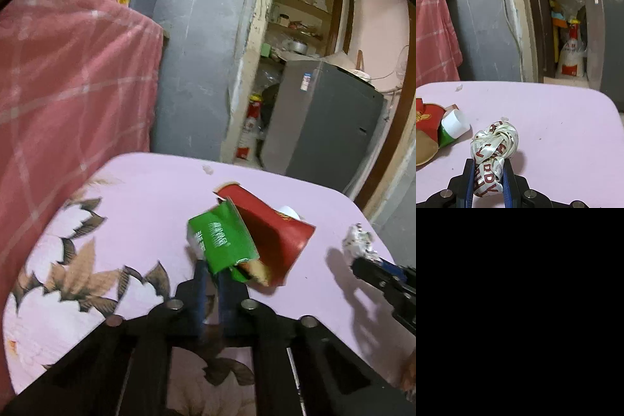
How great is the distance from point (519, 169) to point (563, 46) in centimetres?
142.0

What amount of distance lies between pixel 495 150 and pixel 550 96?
156mm

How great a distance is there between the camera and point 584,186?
11.9 cm

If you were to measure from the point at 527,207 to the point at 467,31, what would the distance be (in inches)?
24.09

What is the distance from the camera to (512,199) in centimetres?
6.8

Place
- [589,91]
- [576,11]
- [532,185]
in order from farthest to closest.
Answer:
[576,11] → [589,91] → [532,185]

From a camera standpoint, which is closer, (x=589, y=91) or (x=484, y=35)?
(x=589, y=91)

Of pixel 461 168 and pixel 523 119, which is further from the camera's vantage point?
pixel 523 119

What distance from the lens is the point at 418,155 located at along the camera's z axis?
0.445 feet

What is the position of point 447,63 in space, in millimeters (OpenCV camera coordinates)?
(-233, -140, 471)

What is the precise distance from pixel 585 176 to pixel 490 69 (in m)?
0.560

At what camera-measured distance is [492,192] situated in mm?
94

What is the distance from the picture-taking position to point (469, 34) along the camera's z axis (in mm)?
550

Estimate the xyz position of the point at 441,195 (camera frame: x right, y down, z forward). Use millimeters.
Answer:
(-37, 45, 62)

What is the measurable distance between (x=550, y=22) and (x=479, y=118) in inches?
47.11

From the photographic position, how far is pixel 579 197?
0.364 ft

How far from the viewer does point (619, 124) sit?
181 millimetres

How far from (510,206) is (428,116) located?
13.8cm

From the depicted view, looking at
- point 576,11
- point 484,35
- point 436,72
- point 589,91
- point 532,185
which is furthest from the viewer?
point 576,11

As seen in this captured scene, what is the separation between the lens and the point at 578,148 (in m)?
0.157

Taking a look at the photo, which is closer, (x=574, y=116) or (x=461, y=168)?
(x=461, y=168)

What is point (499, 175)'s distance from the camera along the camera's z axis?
9.9 centimetres

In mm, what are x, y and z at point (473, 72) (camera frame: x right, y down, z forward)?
(-193, -137, 648)
